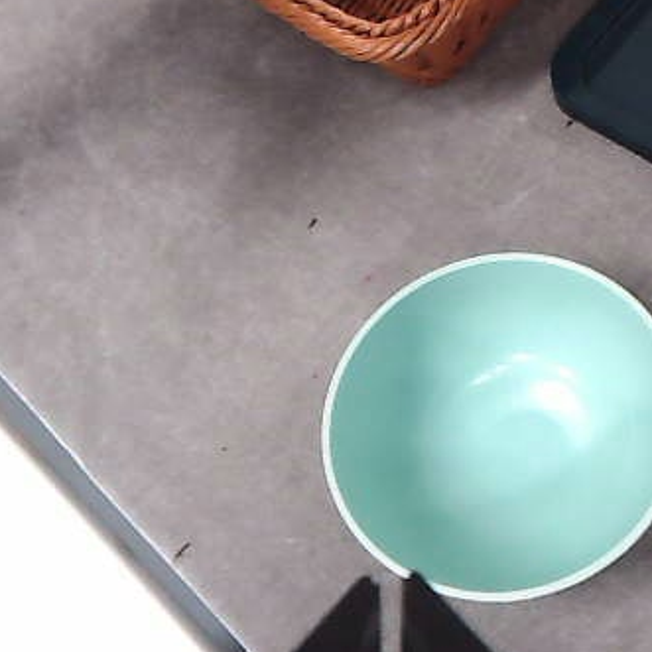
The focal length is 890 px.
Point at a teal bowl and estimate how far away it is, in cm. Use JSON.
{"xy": [503, 414], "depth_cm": 35.0}
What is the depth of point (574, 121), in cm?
38.7
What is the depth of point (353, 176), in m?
0.414
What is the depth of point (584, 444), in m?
0.336
